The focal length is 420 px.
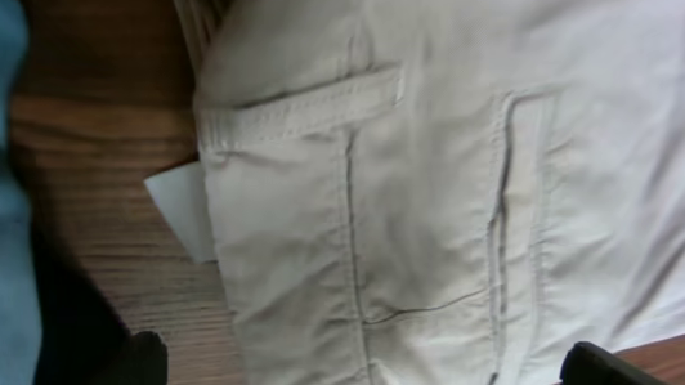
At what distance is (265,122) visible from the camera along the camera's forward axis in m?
0.14

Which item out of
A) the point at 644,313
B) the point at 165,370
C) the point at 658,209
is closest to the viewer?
the point at 165,370

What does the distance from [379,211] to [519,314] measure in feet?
0.33

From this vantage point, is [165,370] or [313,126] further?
[313,126]

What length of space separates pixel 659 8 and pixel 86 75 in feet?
0.71

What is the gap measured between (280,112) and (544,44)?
10.8cm

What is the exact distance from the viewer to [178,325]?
172 mm

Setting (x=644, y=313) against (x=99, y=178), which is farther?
(x=644, y=313)

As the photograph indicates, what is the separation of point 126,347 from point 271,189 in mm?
75

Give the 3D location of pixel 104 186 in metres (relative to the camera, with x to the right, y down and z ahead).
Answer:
(-0.080, -0.002, 0.145)

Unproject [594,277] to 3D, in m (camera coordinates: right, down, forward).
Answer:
(0.134, 0.045, 0.212)

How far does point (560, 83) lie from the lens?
17.0 centimetres

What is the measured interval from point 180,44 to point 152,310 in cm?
10.1

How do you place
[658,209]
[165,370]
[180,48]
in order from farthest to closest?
[658,209]
[180,48]
[165,370]

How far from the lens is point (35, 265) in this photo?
0.14 m

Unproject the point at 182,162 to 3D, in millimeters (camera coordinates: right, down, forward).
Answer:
(-55, -10, 148)

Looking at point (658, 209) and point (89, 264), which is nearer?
point (89, 264)

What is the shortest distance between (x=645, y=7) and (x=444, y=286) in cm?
14.4

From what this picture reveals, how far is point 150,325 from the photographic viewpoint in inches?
6.64

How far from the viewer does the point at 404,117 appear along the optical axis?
15.5cm

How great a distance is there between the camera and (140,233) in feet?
0.51

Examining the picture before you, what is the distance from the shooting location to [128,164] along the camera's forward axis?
144mm

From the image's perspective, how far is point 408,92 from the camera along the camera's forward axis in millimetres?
152
